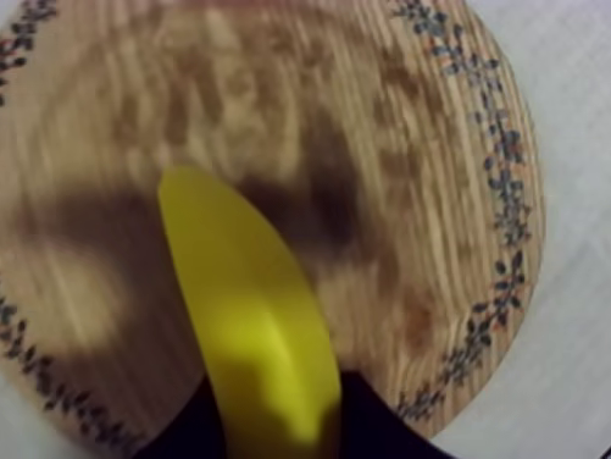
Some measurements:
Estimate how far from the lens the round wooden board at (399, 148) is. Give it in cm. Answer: 23.2 centimeters
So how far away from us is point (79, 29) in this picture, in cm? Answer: 21.5 centimeters
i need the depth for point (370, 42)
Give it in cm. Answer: 22.3 centimeters
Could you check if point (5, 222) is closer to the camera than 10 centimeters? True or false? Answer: False
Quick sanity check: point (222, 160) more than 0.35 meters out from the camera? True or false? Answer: False
